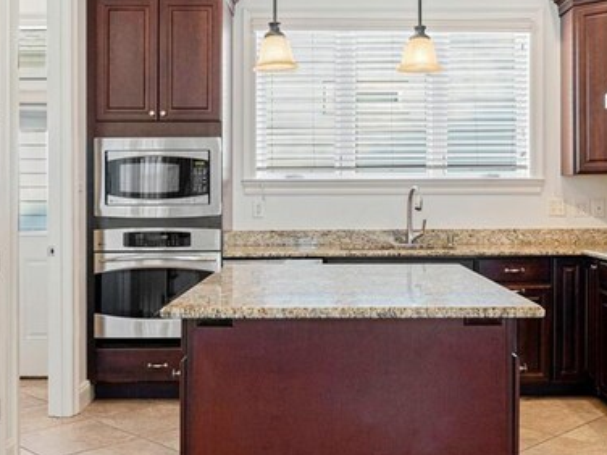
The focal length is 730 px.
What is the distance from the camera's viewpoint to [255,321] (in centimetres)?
221

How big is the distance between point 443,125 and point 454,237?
0.77 meters

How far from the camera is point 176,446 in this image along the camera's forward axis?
3.53m

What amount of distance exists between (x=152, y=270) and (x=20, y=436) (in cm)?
113

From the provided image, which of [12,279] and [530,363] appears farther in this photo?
[530,363]

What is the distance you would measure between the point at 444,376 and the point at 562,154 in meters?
3.04

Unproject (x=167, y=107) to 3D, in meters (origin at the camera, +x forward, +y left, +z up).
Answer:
(4.30, 0.79, 0.70)

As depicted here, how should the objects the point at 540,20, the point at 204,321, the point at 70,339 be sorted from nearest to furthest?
the point at 204,321 → the point at 70,339 → the point at 540,20

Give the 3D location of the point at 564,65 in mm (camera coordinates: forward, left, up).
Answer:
(4730, -1686, 1049)

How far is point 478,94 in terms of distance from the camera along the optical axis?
4.96 metres

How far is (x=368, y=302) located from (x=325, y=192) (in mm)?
2785

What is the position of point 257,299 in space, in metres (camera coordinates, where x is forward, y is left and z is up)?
(2.26, 0.14, -0.22)

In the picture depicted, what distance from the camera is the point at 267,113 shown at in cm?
496

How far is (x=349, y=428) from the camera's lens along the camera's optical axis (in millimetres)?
2221

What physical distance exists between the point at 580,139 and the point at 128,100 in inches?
109

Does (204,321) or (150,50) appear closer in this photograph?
(204,321)

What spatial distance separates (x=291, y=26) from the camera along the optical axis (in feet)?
16.1

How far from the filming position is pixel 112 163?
4.28m

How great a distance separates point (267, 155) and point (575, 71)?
2040 mm

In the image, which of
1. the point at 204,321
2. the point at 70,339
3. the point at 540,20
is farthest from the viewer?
the point at 540,20

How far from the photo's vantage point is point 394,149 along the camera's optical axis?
497cm

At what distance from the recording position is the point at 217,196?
427 cm

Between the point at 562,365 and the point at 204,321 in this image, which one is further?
the point at 562,365
